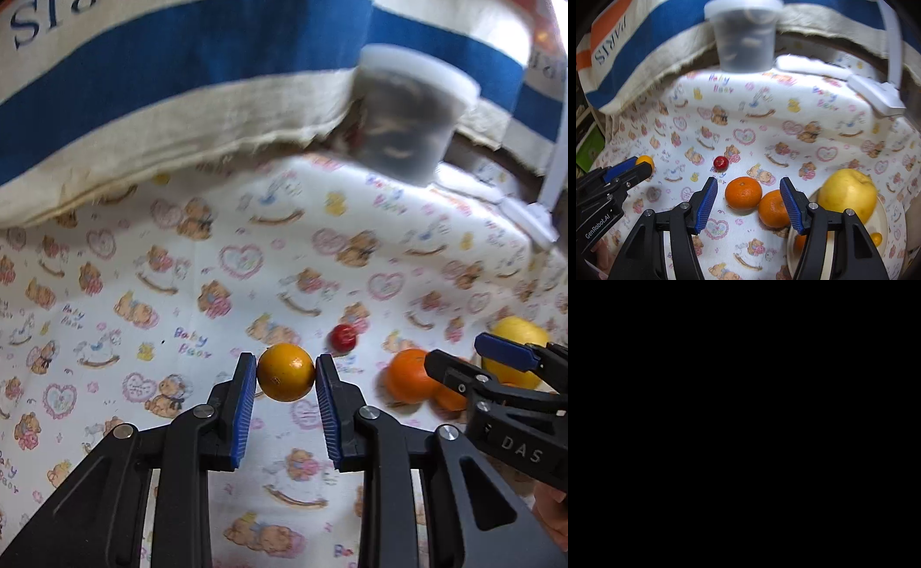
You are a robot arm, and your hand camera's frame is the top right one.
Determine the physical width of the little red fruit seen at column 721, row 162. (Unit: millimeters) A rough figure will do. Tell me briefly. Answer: About 27 millimetres.
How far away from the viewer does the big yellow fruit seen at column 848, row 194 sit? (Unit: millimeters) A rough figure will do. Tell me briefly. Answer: Depth: 101 millimetres.
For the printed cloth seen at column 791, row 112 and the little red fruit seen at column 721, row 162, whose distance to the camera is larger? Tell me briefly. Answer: The little red fruit is the farther one.
